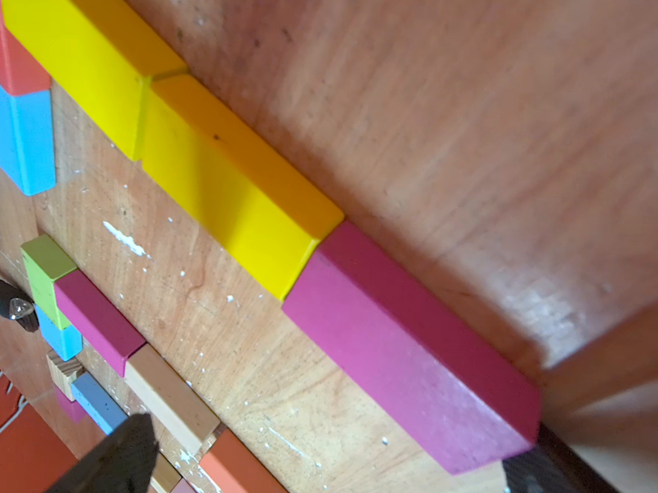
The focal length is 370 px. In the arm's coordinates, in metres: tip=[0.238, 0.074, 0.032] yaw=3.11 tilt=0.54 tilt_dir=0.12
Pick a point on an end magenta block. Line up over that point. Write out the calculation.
End magenta block: pixel (409, 351)
Spot straight below the gripper: (378, 356)
Offset right in the image ≈ 0.012 m
Offset up in the image ≈ 0.024 m
Image right, in the arm's axes = (cos(yaw), sin(yaw)) = (cos(3.11), sin(3.11)) = (-1.000, 0.032)
Image up, in the arm's axes = (-sin(yaw), cos(yaw)) = (-0.032, -1.000)
Move = offset right × image right + offset up × image up = 0.012 × (-1.000, 0.032) + 0.024 × (-0.032, -1.000) = (-0.013, -0.024) m
Target = tip + move = (0.238, 0.074) + (-0.013, -0.024) = (0.225, 0.050) m
Length of the move = √((-0.013)² + (-0.024)²) = 0.027 m
Already lined up (within 0.02 m)? 0.027 ≥ 0.02, so no
